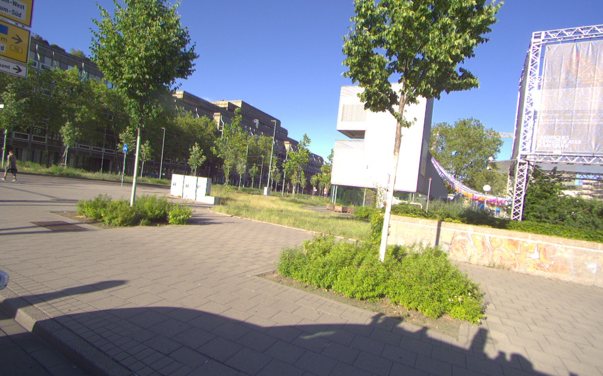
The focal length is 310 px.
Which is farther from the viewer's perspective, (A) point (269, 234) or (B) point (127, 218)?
(A) point (269, 234)

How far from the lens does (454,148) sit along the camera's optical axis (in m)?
65.6

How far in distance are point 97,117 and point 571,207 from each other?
193ft

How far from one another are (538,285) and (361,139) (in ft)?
112

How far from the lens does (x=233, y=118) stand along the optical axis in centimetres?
2639

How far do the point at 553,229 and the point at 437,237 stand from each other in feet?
21.0

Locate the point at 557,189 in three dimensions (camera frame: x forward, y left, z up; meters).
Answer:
(13.73, -11.27, -0.08)

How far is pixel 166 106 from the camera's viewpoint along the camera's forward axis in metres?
8.98

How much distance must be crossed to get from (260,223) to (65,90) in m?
54.6

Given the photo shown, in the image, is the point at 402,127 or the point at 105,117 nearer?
the point at 402,127

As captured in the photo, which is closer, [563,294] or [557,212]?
[563,294]

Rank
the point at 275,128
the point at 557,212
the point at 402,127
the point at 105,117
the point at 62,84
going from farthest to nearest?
the point at 105,117, the point at 62,84, the point at 275,128, the point at 557,212, the point at 402,127

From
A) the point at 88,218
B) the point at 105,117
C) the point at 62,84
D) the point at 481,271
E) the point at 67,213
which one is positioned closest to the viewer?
the point at 481,271

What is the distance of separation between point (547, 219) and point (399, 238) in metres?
9.56

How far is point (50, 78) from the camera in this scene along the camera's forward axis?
47832 millimetres

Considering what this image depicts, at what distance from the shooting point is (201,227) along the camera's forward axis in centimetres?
867

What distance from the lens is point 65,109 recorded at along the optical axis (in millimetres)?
48316

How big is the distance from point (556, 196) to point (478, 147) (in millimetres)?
55945

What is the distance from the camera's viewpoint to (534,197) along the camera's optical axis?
13.6 meters

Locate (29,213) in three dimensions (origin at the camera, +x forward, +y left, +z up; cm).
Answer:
(801, 697, -63)

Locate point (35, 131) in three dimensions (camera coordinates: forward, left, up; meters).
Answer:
(55.76, 47.16, 9.69)

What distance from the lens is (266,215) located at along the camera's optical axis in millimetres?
11947

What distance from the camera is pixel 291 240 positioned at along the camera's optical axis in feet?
26.5
